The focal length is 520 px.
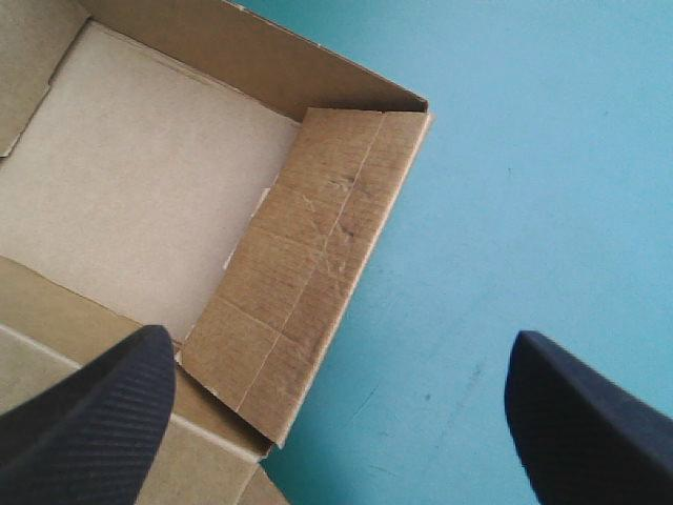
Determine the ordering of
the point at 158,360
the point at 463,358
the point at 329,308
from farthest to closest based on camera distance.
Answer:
the point at 463,358, the point at 329,308, the point at 158,360

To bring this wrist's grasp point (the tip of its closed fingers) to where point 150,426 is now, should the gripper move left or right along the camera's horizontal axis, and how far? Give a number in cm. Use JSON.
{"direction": "left", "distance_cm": 4.0}

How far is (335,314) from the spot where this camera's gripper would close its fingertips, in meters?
0.119

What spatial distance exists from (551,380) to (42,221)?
350 millimetres

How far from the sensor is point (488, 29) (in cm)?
39.8

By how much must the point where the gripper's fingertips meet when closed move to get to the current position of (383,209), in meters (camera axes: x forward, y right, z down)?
(0.130, 0.022, -0.041)

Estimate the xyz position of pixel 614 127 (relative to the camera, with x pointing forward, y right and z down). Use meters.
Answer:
(0.385, 0.205, -0.074)

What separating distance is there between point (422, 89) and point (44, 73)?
26.6 centimetres

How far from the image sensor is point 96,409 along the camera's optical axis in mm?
87

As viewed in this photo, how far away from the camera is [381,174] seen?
0.871 ft

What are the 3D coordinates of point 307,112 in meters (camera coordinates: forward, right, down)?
(0.347, -0.019, -0.078)

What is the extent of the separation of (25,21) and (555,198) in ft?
1.220

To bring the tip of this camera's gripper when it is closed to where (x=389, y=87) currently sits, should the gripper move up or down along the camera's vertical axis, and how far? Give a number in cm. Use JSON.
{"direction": "up", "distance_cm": 10.4}

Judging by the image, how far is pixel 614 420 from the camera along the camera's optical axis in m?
0.082

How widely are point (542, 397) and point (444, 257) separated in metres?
0.262

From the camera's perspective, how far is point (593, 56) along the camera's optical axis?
1.298 ft

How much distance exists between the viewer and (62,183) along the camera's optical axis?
1.180ft

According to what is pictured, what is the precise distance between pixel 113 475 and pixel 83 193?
1.000 ft

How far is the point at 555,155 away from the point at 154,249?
0.960ft

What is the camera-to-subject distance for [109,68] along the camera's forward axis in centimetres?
37.6

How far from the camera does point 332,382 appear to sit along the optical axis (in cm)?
34.5

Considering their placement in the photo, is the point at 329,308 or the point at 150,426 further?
the point at 329,308

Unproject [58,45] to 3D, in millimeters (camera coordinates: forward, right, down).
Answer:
(365, -193, -127)

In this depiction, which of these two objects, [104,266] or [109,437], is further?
[104,266]

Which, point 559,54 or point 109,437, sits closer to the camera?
point 109,437

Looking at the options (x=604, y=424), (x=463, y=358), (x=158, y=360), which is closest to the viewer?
(x=604, y=424)

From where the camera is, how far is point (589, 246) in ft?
1.205
